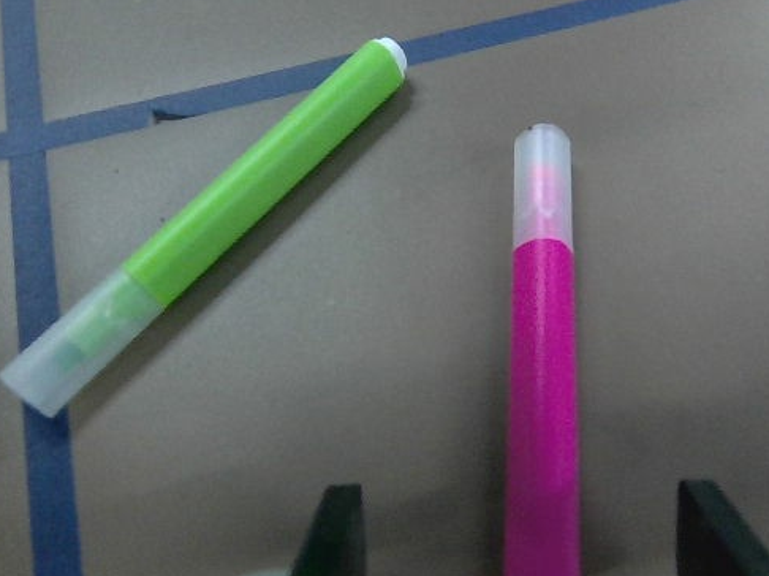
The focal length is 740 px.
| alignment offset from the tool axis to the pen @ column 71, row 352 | 10 centimeters to the left and 3 centimeters up |
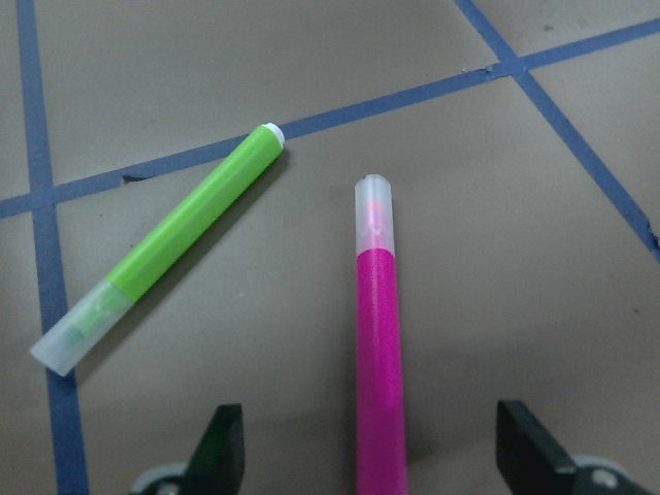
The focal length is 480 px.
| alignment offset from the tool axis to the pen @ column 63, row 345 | 11 centimeters to the left and 2 centimeters up |
